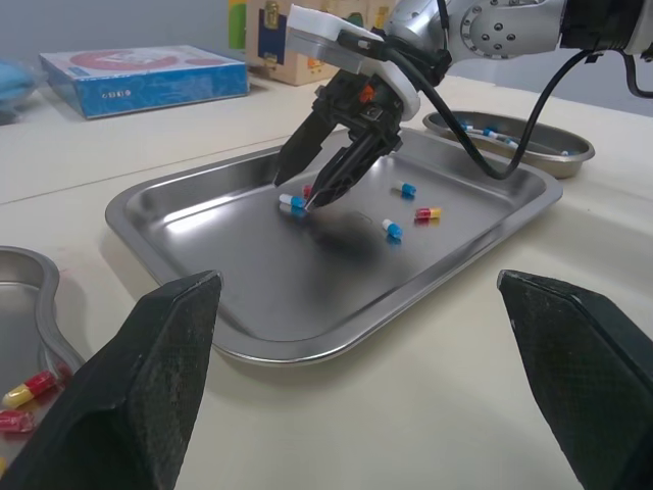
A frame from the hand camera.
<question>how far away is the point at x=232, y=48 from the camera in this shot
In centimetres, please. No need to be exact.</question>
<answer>73</answer>
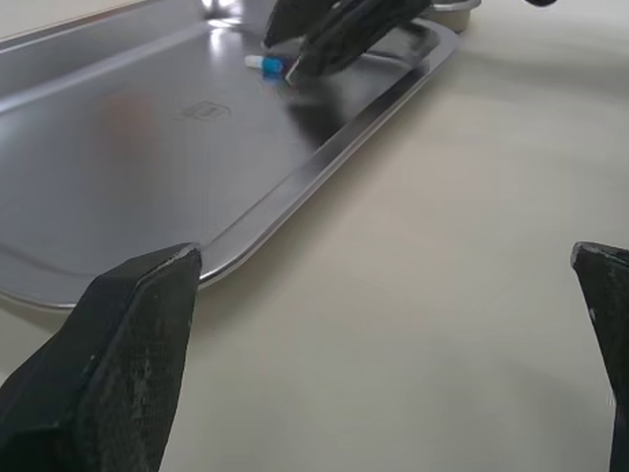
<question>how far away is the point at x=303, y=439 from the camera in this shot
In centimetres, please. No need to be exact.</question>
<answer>13</answer>
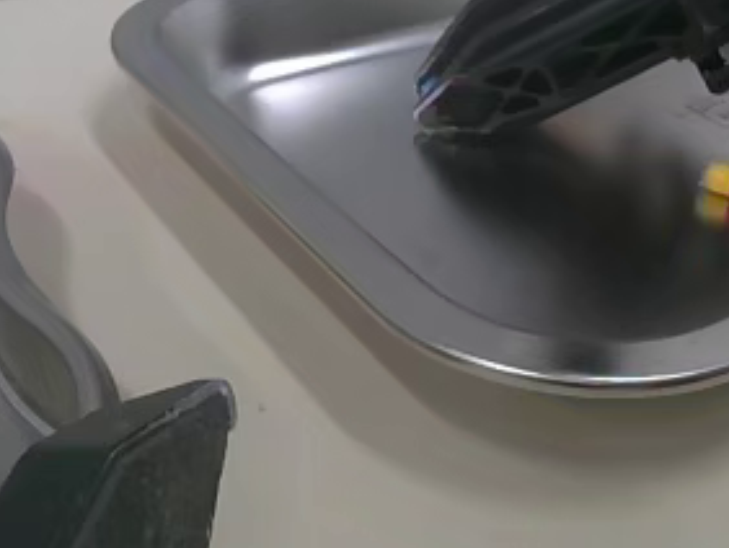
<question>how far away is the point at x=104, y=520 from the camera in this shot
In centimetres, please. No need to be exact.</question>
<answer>7</answer>
